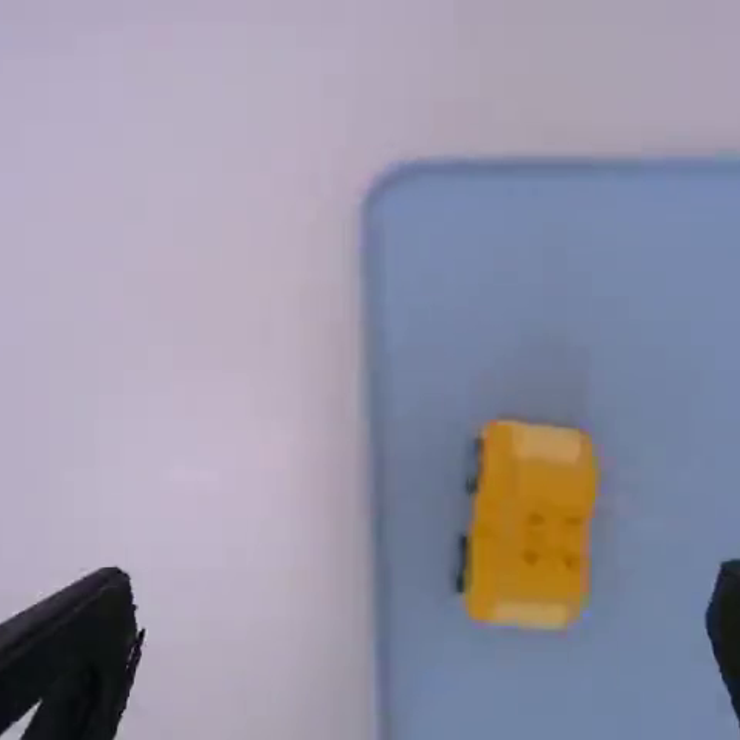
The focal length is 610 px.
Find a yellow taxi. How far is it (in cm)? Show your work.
Pixel: (529, 528)
Edge pixels: (520, 625), (544, 425)
Size in the image = sqrt((544 - 520)^2 + (625 - 425)^2) = 201 px
Real size ≈ 9.3 cm
Depth = focal length * real size / size in the image = 610 * 9.3 / 201 = 28.2 cm
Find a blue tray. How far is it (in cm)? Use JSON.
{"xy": [696, 278], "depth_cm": 33.7}
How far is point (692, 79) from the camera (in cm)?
34.9
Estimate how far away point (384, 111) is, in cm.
33.4
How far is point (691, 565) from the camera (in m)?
0.32
